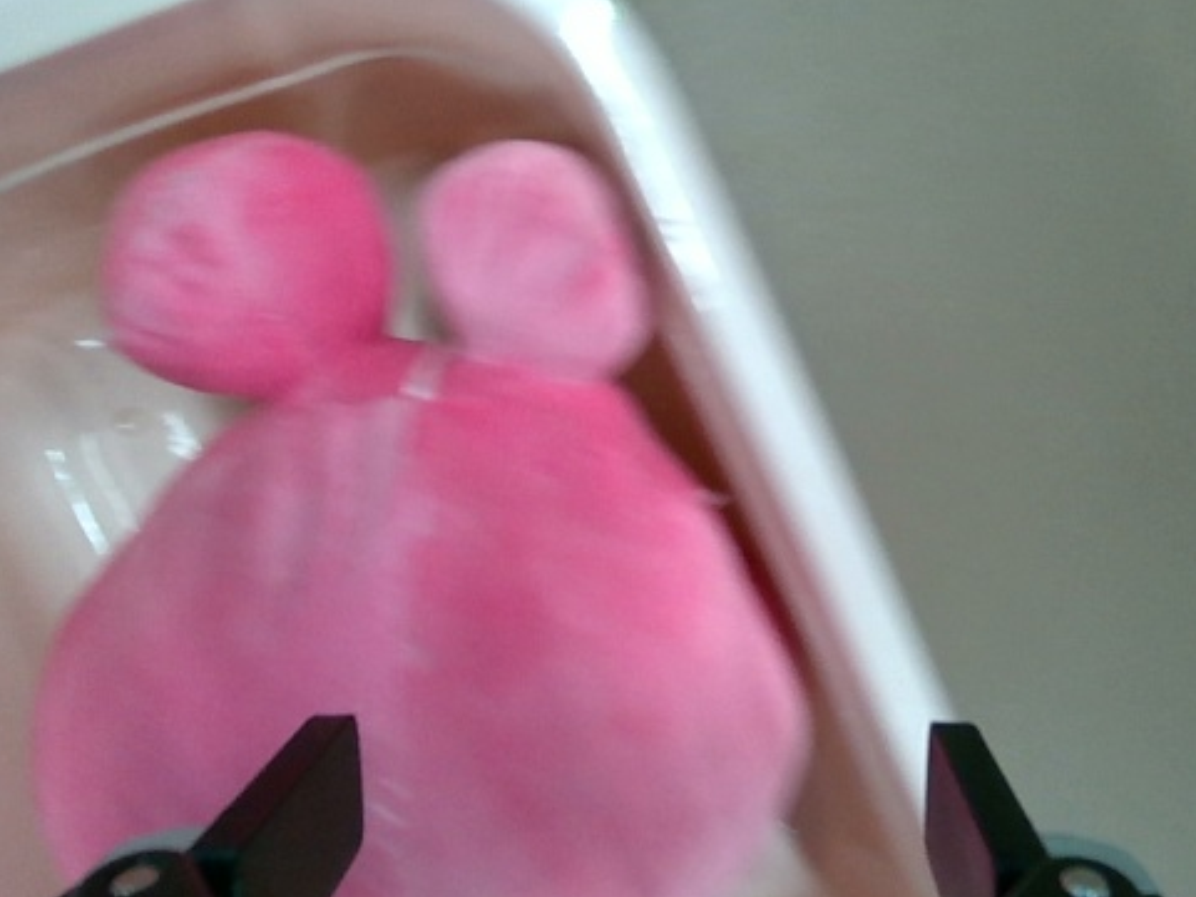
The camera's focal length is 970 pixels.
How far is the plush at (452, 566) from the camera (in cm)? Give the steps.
Real size ≈ 13.5 cm
Opposite edges: (116, 554), (747, 577)
Size in pixels = √((747 - 116)² + (577 - 554)²) = 631 px
Depth = focal length × real size / size in pixels = 970 × 13.5 / 631 = 20.8 cm
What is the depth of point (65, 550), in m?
0.29
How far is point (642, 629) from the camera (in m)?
0.20
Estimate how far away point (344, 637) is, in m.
0.18
